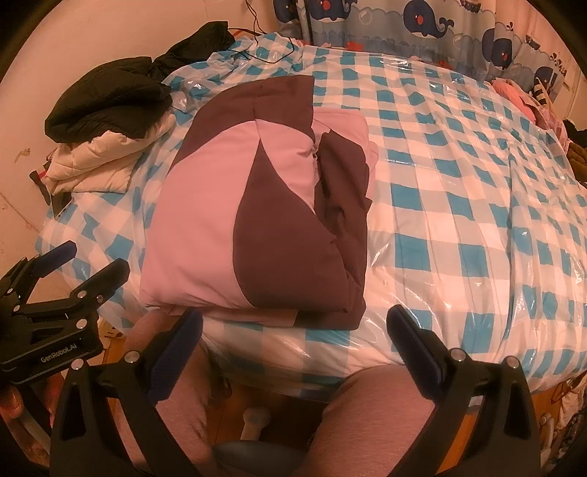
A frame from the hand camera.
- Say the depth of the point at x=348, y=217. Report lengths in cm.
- 21.8cm
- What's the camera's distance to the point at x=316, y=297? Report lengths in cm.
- 15.8cm
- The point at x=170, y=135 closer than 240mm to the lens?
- no
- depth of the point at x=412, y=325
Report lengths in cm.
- 8.7cm
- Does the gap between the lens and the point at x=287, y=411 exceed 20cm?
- yes
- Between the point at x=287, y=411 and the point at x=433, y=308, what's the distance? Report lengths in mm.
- 582mm
